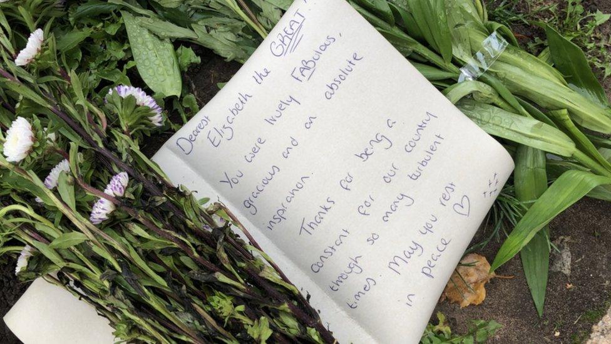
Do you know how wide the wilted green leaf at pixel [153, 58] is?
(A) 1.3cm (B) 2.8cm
(B)
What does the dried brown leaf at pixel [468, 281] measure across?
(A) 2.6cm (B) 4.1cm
(A)
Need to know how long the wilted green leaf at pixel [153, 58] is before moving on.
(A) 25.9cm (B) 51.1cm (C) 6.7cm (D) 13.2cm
(C)
